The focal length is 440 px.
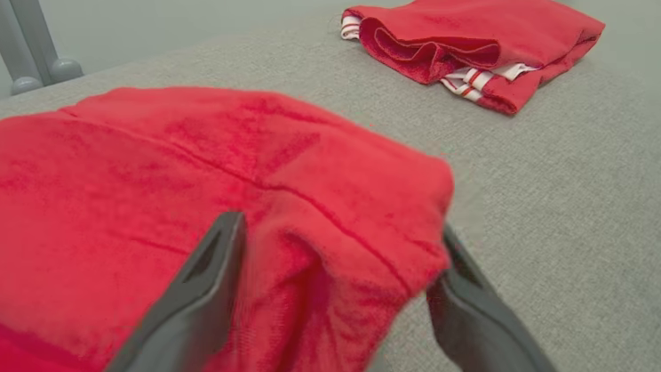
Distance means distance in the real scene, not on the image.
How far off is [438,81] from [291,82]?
4.51 inches

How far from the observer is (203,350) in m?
0.076

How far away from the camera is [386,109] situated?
0.305 metres

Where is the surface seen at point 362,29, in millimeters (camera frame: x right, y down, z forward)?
(27, -130, 367)

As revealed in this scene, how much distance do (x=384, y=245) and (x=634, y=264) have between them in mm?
213

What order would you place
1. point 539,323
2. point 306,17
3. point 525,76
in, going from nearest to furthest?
point 539,323 < point 525,76 < point 306,17

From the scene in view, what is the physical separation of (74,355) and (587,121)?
356 millimetres

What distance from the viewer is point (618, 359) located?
19.0cm

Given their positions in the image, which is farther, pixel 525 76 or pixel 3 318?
pixel 525 76

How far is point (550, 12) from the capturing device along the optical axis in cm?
41.1

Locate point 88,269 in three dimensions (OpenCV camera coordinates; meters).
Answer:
(-0.064, 0.022, 0.111)

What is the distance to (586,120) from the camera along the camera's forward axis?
1.084 ft

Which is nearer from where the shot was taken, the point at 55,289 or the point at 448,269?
the point at 448,269

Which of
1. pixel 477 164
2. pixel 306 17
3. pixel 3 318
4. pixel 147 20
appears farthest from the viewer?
pixel 147 20

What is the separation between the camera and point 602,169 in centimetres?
28.8

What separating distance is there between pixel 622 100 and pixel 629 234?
0.566 feet

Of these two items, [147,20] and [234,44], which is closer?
[234,44]

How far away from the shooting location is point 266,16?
0.781m

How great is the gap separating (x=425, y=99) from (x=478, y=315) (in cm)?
26.6

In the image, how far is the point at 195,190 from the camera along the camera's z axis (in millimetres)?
126

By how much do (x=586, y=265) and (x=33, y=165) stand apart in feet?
0.813

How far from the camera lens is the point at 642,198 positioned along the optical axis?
0.274 meters

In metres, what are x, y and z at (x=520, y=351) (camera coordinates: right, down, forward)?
(0.030, 0.026, 0.069)
